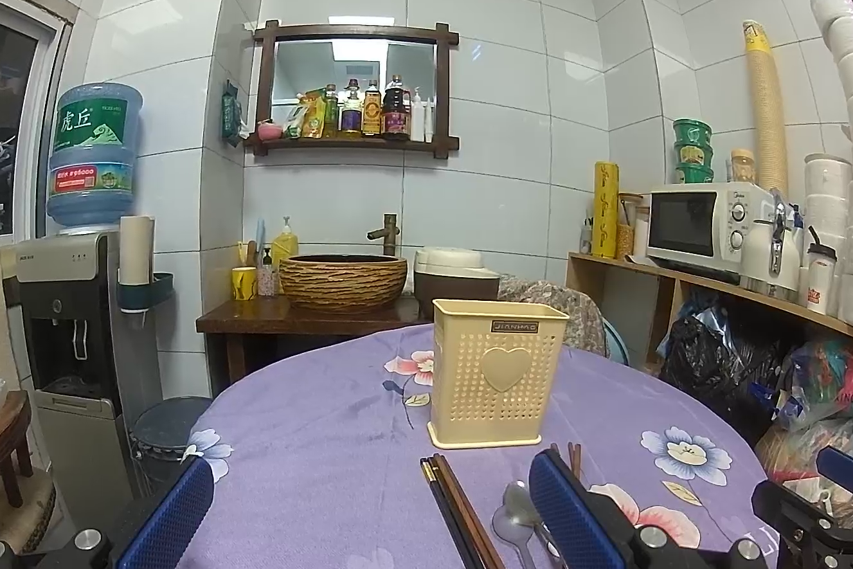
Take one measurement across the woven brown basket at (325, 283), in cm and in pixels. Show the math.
Actual span ≈ 34.8 cm
Endpoints: (280, 282), (403, 284)
Span in the image = √((403 - 280)² + (284 - 282)²) = 123 px
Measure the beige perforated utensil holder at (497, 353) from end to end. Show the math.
Actual span ≈ 16.9 cm
Endpoints: (494, 446), (501, 301)
Span in the image = √((501 - 494)² + (446 - 301)²) = 145 px
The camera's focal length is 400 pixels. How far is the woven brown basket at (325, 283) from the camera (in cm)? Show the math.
Distance = focal length × actual span / span in the image = 400 × 34.8 / 123 = 113.2 cm
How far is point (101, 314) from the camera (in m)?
0.786
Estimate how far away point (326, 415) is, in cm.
49.6
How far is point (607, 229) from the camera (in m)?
1.212
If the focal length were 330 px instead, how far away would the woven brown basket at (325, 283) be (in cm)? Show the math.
Distance = focal length × actual span / span in the image = 330 × 34.8 / 123 = 93.4 cm
